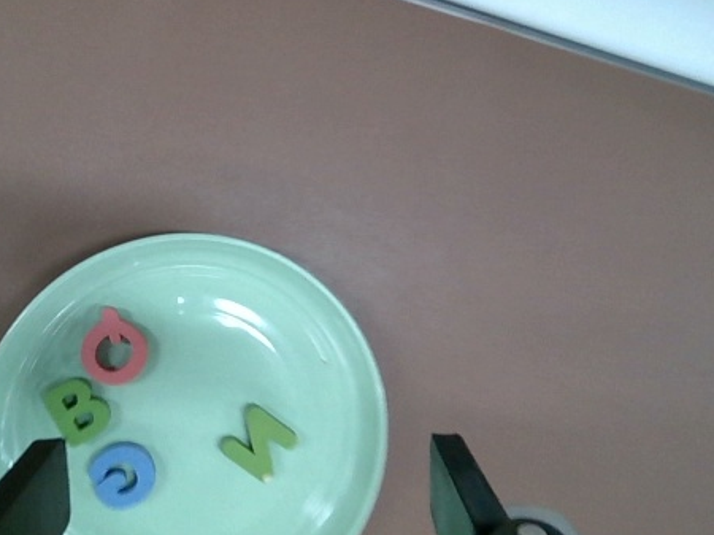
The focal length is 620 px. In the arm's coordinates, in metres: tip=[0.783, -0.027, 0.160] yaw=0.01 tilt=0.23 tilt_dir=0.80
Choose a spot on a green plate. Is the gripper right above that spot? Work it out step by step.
Green plate: at (326, 348)
Going straight down, the gripper lands at: (217, 352)
Gap right in the picture ≈ 0.056 m
Gap up in the picture ≈ 0.001 m
Picture right, in the arm's axes = (cos(yaw), sin(yaw)) = (cos(0.01), sin(0.01)) = (1.000, 0.010)
Picture up, in the arm's axes = (-sin(yaw), cos(yaw)) = (-0.010, 1.000)
Move = gap right * picture right + gap up * picture up = 0.056 * (1.000, 0.010) + 0.001 * (-0.010, 1.000) = (0.056, 0.002) m
New position = tip + move = (0.783, -0.027) + (0.056, 0.002) = (0.839, -0.025) m
Distance to move = sqrt(0.056^2 + 0.002^2) = 0.056 m
Lined up (within 0.02 m)? 0.056 >= 0.02, so no
